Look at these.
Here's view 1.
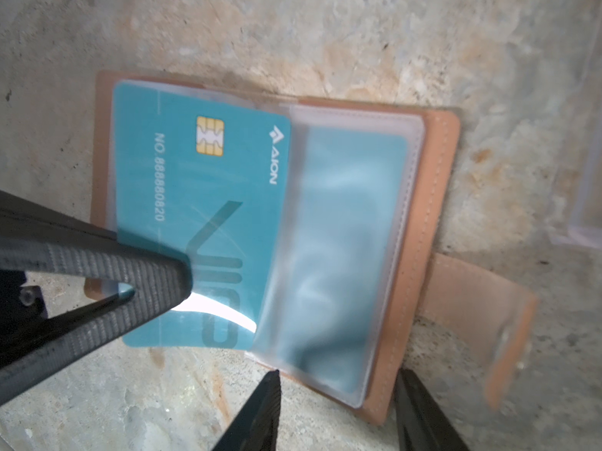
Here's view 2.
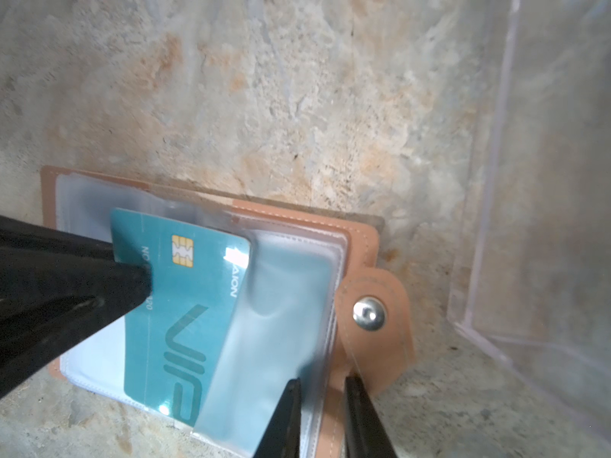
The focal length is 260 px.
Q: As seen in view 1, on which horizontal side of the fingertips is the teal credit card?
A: Left.
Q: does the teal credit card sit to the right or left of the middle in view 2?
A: Left.
